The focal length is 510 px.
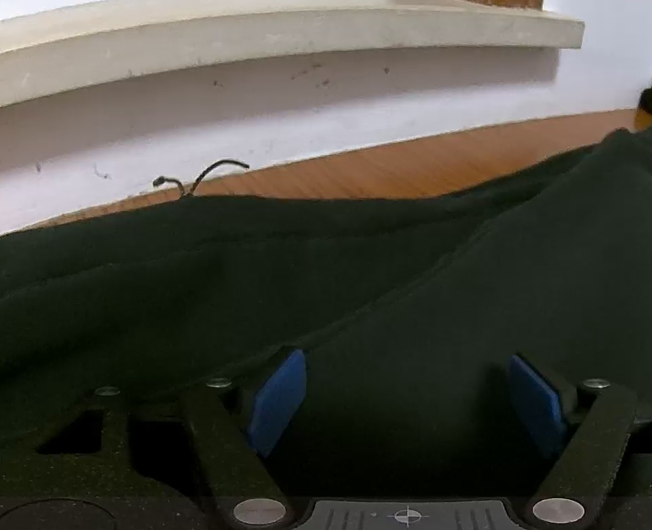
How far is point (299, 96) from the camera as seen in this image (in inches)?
12.74

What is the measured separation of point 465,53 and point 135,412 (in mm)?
376

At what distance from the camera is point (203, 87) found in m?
0.287

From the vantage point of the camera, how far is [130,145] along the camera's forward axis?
11.04 inches

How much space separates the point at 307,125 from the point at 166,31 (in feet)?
0.454

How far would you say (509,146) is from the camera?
39.5cm

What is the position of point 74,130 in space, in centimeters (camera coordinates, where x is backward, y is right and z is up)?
(-25.8, -14.7, 7.2)

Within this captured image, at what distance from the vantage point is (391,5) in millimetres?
286

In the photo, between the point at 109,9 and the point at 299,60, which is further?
the point at 299,60

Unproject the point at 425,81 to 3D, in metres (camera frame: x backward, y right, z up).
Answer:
(-0.371, 0.075, 0.143)

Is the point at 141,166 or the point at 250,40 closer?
the point at 250,40

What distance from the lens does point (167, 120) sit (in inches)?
11.25

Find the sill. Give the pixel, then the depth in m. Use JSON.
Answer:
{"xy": [260, 45], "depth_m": 0.247}

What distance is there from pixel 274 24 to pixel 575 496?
0.252 m

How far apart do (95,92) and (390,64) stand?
0.679 feet

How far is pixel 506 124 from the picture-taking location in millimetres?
438

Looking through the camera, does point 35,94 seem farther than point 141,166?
No

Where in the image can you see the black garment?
(465, 290)

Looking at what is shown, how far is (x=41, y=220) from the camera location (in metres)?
0.270
